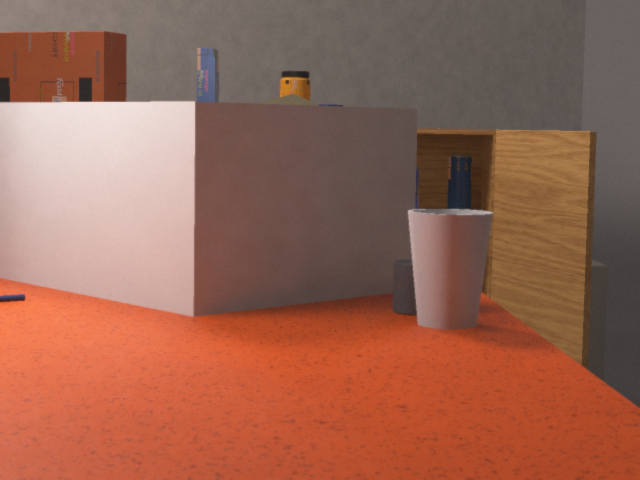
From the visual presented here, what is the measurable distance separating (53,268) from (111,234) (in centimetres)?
10.1

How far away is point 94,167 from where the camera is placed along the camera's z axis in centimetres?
106.5

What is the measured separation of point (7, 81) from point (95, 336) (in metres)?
0.79

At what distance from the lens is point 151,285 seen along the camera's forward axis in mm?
1012

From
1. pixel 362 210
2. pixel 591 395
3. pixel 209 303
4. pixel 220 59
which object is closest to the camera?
pixel 591 395

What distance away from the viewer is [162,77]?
15.248ft

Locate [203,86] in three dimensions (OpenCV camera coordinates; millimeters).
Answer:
(-260, -343, 2736)

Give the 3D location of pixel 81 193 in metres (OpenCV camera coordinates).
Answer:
(-0.211, -0.041, 1.082)

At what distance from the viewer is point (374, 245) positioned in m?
1.11

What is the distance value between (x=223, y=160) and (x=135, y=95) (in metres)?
3.67

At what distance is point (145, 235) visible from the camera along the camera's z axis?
101.5 centimetres

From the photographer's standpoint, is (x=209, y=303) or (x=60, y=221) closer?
(x=209, y=303)

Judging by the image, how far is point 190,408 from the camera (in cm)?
65.8

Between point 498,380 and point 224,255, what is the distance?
316 millimetres

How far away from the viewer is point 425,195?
293.2 centimetres

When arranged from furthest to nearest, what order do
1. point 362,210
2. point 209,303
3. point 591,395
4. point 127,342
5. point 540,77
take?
point 540,77 → point 362,210 → point 209,303 → point 127,342 → point 591,395

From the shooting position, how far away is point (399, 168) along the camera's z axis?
3.693 feet

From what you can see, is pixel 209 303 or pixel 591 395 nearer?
pixel 591 395

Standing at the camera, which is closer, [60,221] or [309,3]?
[60,221]

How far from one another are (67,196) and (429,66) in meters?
4.64

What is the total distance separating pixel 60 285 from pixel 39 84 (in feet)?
1.70

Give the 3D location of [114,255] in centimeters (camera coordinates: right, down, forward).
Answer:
(-17.6, 1.3, 104.9)

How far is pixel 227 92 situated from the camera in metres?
4.86
